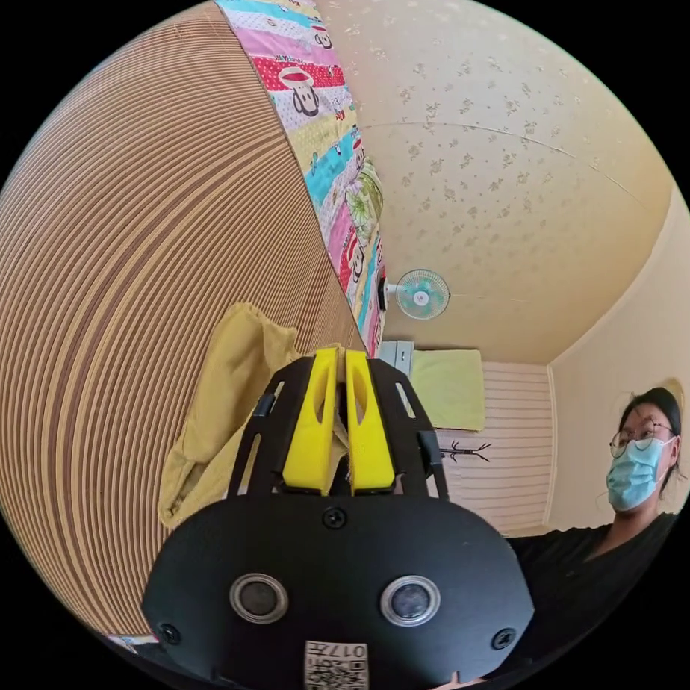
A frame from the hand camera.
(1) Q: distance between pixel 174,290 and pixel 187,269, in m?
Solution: about 0.028 metres
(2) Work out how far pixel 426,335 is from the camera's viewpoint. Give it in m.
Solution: about 2.119 metres
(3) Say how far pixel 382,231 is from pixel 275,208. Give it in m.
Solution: about 1.046 metres
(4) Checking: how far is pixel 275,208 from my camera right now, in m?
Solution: about 0.299 metres
